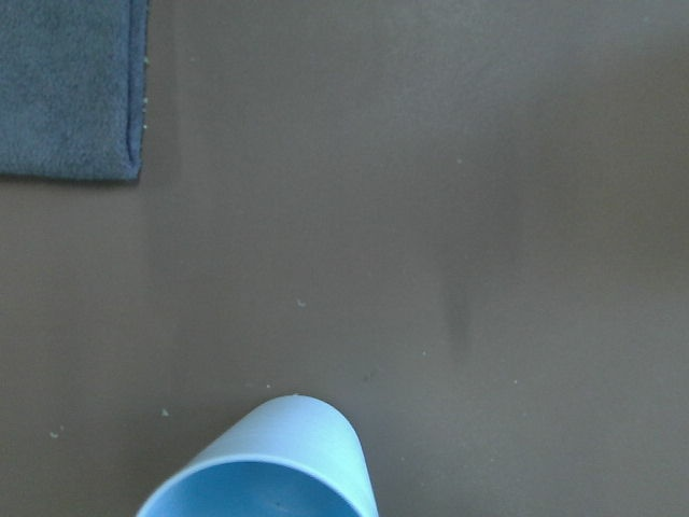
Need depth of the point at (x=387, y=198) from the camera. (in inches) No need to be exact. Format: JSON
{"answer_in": 8}
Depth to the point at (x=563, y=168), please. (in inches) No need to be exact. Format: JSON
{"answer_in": 8}
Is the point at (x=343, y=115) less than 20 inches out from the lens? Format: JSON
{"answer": true}
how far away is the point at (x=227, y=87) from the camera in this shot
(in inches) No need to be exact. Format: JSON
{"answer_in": 9}
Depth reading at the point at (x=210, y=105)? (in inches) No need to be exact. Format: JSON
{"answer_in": 9}
